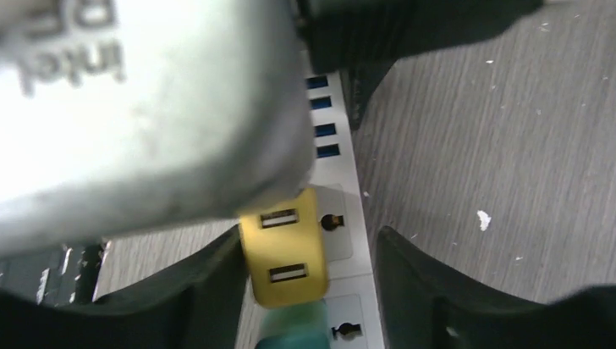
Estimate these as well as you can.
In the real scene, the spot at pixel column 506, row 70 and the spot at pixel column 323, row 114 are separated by 10 centimetres, point to point.
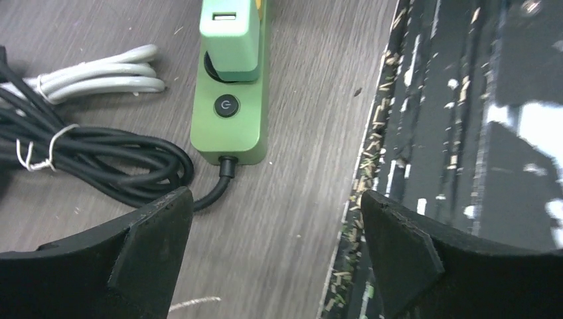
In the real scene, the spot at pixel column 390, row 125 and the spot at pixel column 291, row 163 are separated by 7 centimetres, point to point.
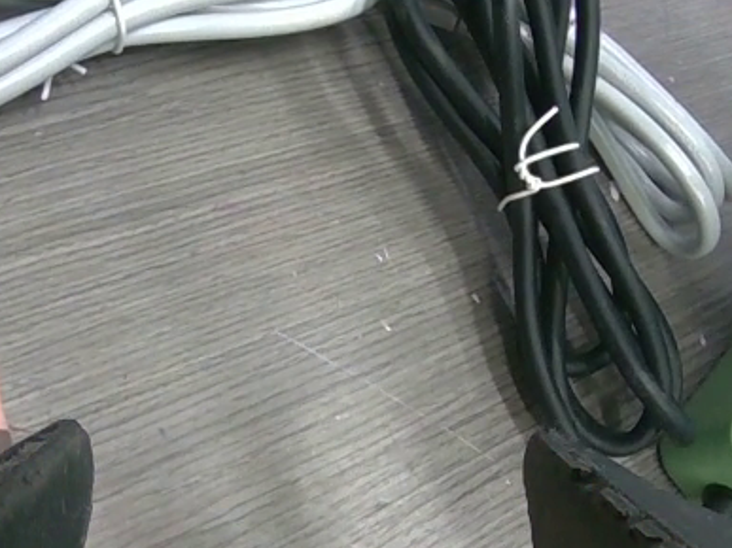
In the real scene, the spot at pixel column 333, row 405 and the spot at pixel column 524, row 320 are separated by 6 centimetres, point to point.
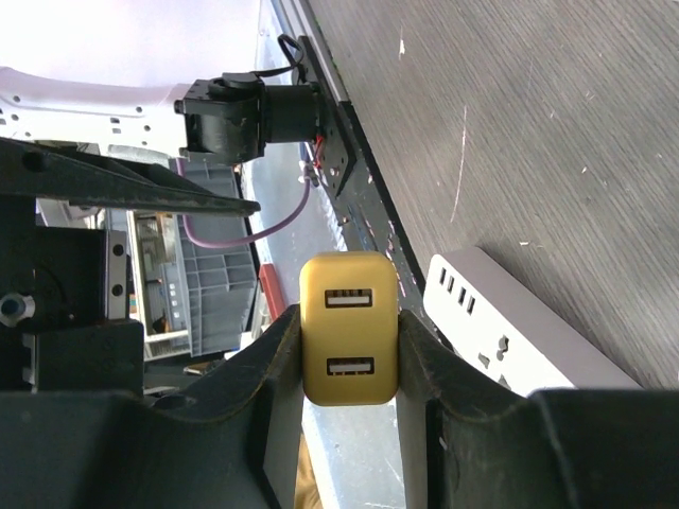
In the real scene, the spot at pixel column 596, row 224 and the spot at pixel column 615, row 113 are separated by 5 centimetres, point to point.
